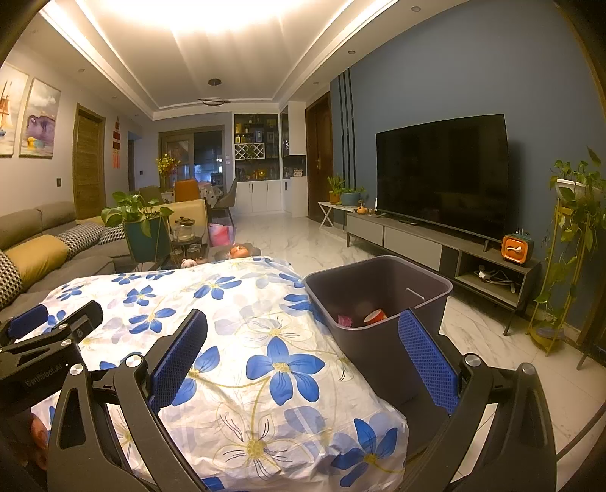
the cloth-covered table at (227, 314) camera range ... 0.35 meters
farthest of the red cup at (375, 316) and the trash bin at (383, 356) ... The red cup
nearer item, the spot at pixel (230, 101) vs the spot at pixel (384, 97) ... The spot at pixel (384, 97)
